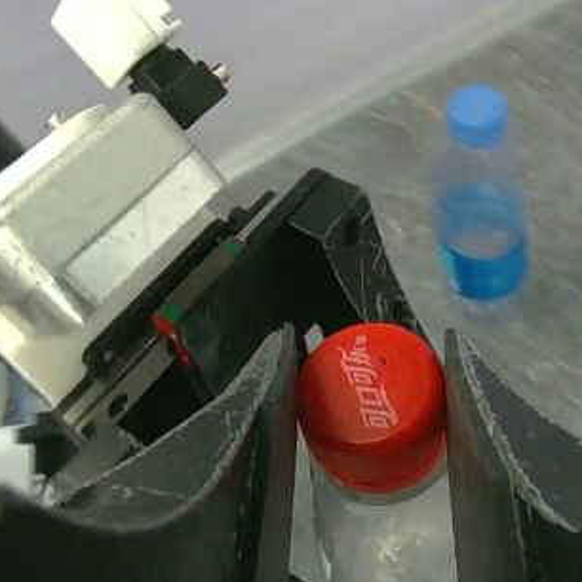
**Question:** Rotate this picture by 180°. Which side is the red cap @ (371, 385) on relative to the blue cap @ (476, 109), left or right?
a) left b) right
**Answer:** b

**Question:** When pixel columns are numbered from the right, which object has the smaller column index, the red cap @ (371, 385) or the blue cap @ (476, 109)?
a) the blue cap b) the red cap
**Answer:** a

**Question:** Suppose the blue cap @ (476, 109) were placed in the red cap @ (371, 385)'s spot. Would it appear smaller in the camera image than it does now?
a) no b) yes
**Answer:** a

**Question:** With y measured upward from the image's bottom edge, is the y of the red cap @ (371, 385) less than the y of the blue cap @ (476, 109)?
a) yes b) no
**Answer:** a

